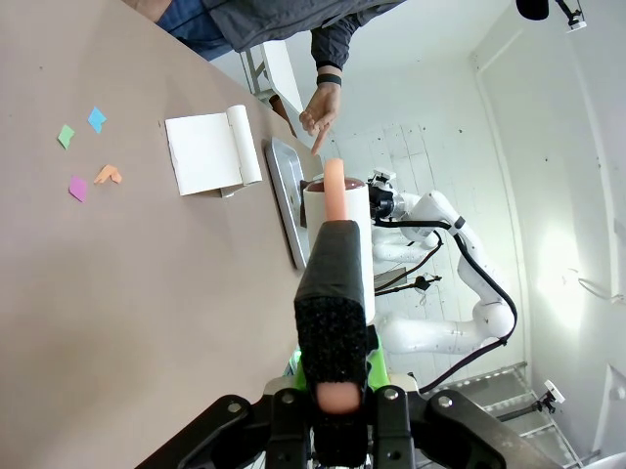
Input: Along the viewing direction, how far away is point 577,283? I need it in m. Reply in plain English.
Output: Seen from the camera, point 577,283 lies at a depth of 2.36 metres.
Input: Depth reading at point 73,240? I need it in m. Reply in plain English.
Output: Seen from the camera, point 73,240 lies at a depth of 0.24 metres.
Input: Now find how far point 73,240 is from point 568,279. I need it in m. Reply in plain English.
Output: Between point 568,279 and point 73,240, the distance is 3.32 metres.
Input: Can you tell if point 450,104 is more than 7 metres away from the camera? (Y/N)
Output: N
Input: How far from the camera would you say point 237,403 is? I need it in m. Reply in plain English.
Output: Measured from the camera, point 237,403 is 0.09 metres away.
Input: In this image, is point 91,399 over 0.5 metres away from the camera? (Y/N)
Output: N
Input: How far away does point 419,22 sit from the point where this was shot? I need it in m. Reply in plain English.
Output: The range from the camera to point 419,22 is 2.72 metres.
